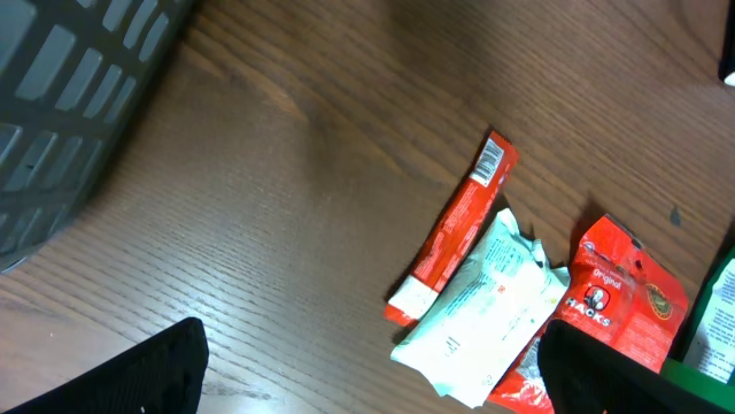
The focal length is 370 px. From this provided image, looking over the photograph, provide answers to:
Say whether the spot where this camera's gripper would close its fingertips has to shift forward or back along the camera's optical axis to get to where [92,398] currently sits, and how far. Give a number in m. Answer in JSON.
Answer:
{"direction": "back", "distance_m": 0.036}

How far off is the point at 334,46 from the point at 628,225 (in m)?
0.275

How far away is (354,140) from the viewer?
0.858 ft

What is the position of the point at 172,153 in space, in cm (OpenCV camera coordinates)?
(-12.8, -3.5, 24.0)

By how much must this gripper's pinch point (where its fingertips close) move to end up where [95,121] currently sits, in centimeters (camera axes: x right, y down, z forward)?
(-12.7, -7.4, 7.7)

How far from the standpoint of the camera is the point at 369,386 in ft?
0.893

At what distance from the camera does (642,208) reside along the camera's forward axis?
30.9 centimetres

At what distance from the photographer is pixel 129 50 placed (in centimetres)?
16.8

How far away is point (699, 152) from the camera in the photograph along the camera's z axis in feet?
1.043

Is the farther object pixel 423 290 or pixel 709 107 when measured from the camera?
pixel 709 107

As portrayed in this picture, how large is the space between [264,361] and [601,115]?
0.318 meters

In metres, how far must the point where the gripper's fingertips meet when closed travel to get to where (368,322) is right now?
0.181

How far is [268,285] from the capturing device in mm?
256

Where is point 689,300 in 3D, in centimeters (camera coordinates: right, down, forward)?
(27.9, 8.1, 32.2)

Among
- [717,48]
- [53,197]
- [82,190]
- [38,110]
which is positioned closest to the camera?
[38,110]

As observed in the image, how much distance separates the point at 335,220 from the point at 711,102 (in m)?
0.337

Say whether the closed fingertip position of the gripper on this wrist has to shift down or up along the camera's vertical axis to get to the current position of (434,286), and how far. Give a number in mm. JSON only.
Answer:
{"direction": "down", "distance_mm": 23}

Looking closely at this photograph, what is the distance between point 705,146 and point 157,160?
0.434 metres

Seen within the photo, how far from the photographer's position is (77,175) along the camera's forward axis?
184 millimetres

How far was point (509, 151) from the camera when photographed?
275 mm

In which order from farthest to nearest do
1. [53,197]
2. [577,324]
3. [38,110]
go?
[577,324] > [53,197] > [38,110]

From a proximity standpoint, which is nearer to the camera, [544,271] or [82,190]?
[82,190]

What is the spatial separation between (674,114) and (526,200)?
15.6 centimetres

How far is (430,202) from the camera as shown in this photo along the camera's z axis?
274 millimetres

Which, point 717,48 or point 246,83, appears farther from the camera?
point 717,48

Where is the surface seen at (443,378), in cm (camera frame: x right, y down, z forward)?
(5.3, 12.3, 26.9)

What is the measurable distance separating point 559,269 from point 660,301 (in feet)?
0.267
